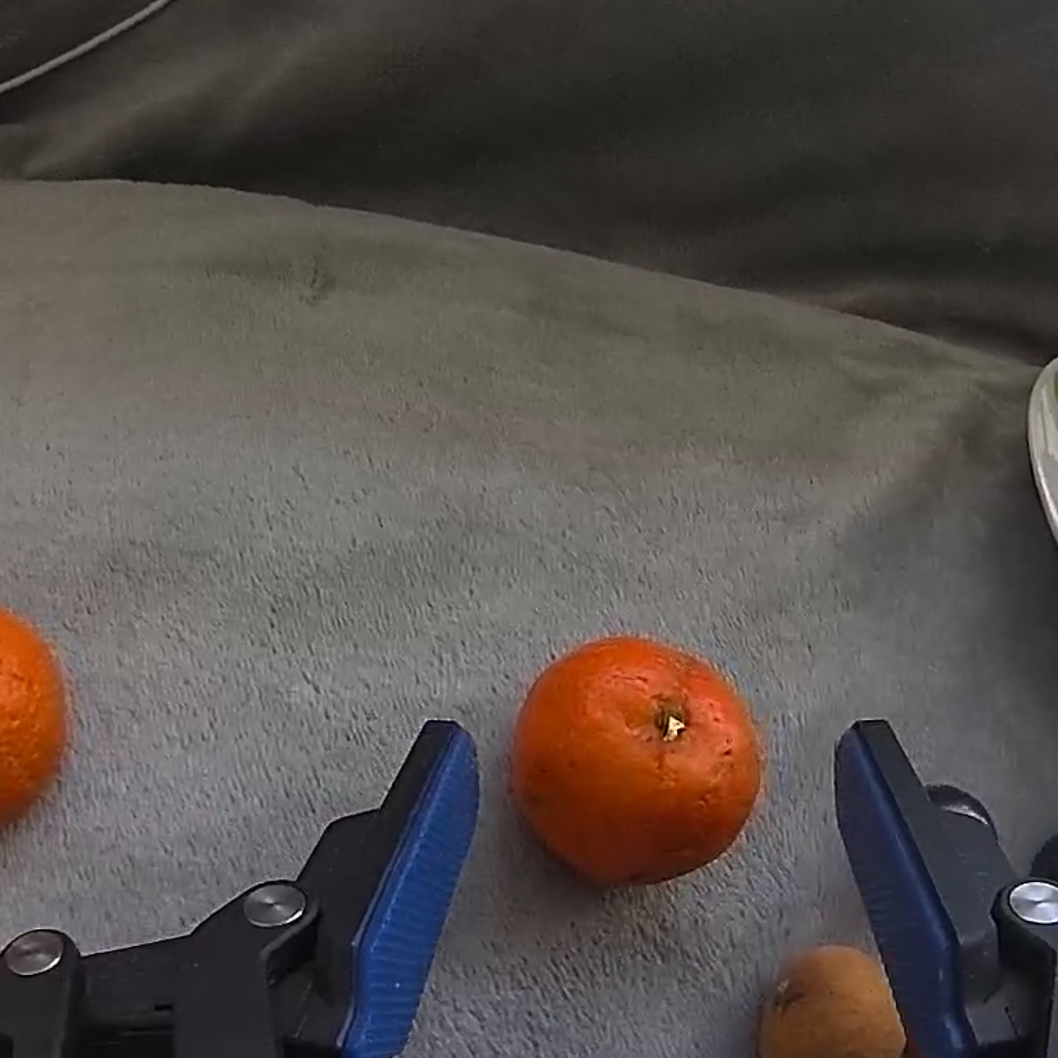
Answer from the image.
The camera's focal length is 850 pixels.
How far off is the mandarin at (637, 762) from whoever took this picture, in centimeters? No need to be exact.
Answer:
12 centimeters
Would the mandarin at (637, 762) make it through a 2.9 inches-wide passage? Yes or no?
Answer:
yes
